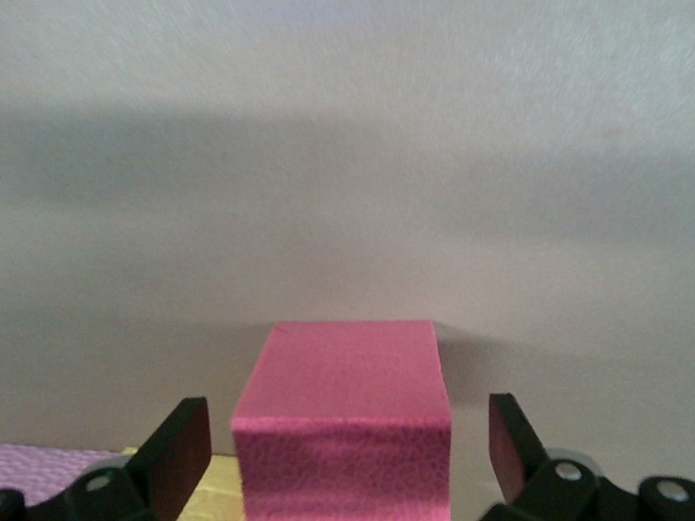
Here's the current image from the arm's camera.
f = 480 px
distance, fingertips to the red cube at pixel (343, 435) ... 4 cm
